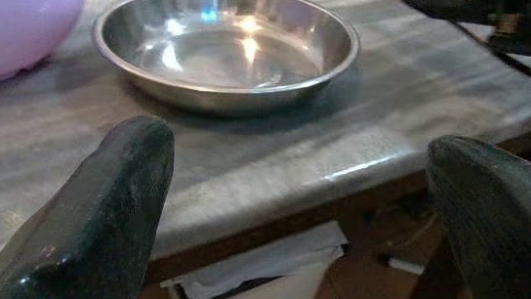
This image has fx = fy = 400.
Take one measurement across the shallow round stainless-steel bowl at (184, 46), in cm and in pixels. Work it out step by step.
True span ≈ 14.4 cm
Edges: (94, 37), (350, 63)
Span in pixels = √((350 - 94)² + (63 - 37)²) = 257 px
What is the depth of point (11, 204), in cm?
16.1
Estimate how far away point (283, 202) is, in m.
0.180
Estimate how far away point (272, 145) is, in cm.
20.7
